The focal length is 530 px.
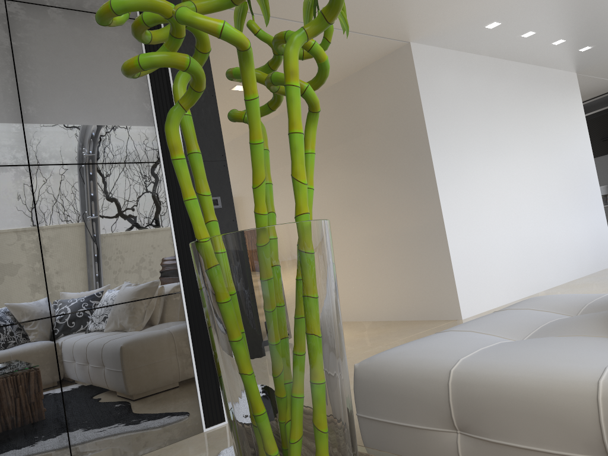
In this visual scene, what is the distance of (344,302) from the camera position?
666 centimetres

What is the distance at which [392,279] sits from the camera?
5.99 m

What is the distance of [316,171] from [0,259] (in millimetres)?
4669

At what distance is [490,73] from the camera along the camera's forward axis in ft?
20.8

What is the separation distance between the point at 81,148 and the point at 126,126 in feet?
0.97

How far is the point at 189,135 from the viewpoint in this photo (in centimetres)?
81

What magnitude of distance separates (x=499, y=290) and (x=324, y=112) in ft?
9.69

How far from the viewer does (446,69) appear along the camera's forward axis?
5.80m

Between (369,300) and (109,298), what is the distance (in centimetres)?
396

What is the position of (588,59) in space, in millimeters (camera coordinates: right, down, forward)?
(3895, -2316, 7219)

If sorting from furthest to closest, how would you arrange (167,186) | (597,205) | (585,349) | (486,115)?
(597,205) > (486,115) > (167,186) > (585,349)

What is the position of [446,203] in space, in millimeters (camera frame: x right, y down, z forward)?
(1465, -248, 5425)

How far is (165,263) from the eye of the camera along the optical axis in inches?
120

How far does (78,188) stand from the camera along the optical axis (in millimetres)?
2807

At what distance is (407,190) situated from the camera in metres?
5.69

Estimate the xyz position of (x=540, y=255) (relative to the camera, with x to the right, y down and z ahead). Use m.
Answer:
(2.89, 0.33, 6.43)

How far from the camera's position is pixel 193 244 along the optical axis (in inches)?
27.7

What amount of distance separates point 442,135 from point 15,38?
13.4ft

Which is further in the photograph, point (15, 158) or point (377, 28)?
point (377, 28)

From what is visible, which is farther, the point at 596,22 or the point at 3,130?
the point at 596,22

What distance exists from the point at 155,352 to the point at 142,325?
6.8 inches

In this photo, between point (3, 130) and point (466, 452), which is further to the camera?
point (3, 130)

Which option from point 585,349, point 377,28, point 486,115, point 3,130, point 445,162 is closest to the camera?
point 585,349
